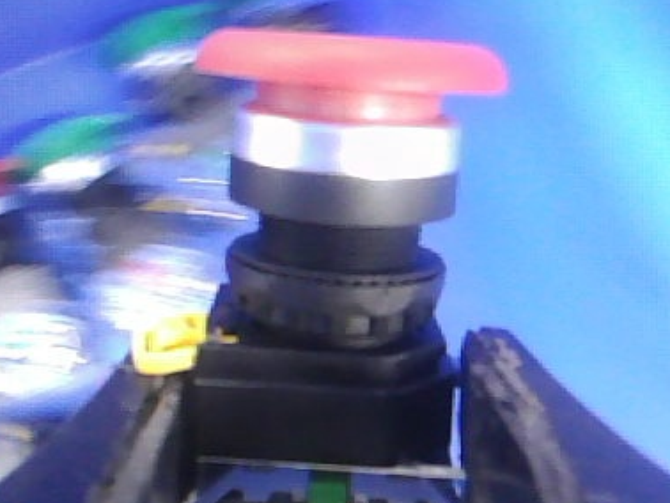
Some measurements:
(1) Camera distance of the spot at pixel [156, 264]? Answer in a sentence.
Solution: The camera is separated from the spot at pixel [156, 264] by 29.9 centimeters.
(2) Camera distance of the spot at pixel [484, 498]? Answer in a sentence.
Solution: The camera is separated from the spot at pixel [484, 498] by 9.9 centimeters.
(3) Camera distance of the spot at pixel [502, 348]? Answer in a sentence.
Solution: The camera is separated from the spot at pixel [502, 348] by 10.7 centimeters.
